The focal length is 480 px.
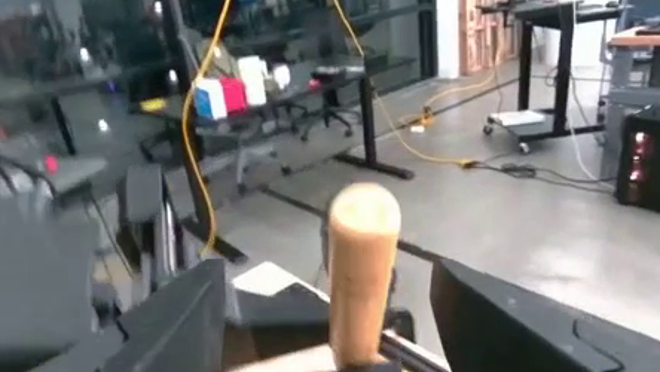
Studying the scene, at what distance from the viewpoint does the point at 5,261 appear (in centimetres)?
11.4

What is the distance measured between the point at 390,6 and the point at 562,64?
2.357 meters

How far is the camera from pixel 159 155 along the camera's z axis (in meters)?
4.250

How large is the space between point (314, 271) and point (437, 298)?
245.6 centimetres

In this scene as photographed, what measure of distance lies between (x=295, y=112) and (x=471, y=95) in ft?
6.309

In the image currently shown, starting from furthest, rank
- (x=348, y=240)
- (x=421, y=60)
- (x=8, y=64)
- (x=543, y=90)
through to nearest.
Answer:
(x=421, y=60) > (x=543, y=90) > (x=8, y=64) > (x=348, y=240)

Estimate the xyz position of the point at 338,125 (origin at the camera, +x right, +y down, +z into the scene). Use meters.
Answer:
(0.068, -0.594, 4.805)

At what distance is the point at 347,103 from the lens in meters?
4.906

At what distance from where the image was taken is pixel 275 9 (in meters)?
4.465

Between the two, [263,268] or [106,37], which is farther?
[106,37]

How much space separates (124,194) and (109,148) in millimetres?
4194

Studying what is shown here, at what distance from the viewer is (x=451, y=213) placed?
3.022 metres

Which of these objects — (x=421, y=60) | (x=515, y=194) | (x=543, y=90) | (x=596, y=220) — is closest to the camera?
(x=596, y=220)

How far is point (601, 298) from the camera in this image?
2.178 meters

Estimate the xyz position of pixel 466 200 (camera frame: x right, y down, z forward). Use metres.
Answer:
(0.861, 0.091, 3.169)

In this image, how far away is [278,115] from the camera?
4.638 metres

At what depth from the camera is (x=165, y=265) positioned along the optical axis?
0.187 m

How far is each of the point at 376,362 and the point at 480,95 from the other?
17.630 ft

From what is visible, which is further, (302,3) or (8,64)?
(302,3)

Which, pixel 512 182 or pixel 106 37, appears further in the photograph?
pixel 106 37

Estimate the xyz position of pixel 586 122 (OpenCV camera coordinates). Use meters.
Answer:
(1.934, -0.479, 3.820)

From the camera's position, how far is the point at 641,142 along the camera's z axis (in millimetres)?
2733

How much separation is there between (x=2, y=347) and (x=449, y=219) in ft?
9.758
